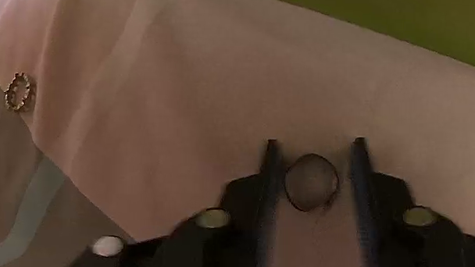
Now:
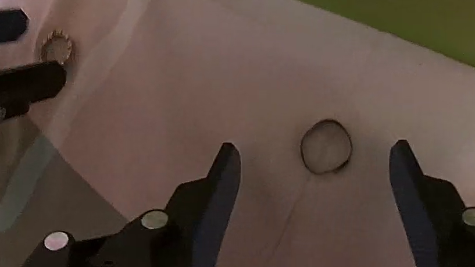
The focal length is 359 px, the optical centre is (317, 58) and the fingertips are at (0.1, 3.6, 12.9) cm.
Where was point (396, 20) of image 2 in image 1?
[414, 27]
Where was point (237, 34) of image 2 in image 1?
[249, 47]
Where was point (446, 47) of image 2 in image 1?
[468, 55]
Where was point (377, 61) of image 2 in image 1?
[398, 72]
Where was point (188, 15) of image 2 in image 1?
[195, 30]
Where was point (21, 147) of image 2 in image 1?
[28, 173]
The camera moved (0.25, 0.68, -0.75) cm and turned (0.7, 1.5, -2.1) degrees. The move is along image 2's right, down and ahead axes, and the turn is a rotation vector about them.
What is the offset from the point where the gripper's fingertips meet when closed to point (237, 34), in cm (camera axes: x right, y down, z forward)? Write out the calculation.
In image 1: (249, 47)
Lens distortion: small
Without the rotation = (249, 47) rotated by (-0.7, -1.5, 2.1) degrees = (240, 49)
Disparity in y = 49 - 34 = 15 px
Pixels from centre = 49 - 58 = -9 px
Depth = (focal length * move down - pixels from centre * move ahead) / disparity = (359 * 0.68 - (-9) * (-0.75)) / 15 = (244.12 - 6.75) / 15 = 237.37 / 15 = 15.8 cm
Right of the camera = (x - centre x) * depth / focal length = (237 - 317) * 15.8 / 359 = -3.5 cm
Down from the camera = (y - centre y) * depth / focal length = (34 - 58) * 15.8 / 359 = -1.1 cm
From the fingertips = (right, down, depth) - fingertips = (-3.5, -1.1, 15.8) - (0.1, 3.6, 12.9) = (-3.6, -4.7, 2.9) cm
Between the fingers? no
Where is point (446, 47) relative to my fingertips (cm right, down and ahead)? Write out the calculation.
In image 1: (468, 55)
Lens distortion: noticeable, but triangulation still works here
Without the rotation = (468, 55) rotated by (-0.7, -1.5, 2.1) degrees = (457, 65)
Disparity in y = 65 - 47 = 18 px
Pixels from centre = 65 - 58 = 7 px
Depth = (focal length * move down - pixels from centre * move ahead) / disparity = (359 * 0.68 - 7 * (-0.75)) / 18 = (244.12 - (-5.25)) / 18 = 249.37 / 18 = 13.9 cm
Right of the camera: about 5.2 cm
Down from the camera: about -0.4 cm
From the fingertips = (right, down, depth) - fingertips = (5.2, -0.4, 13.9) - (0.1, 3.6, 12.9) = (5.1, -4.0, 1.0) cm
Between the fingers? no
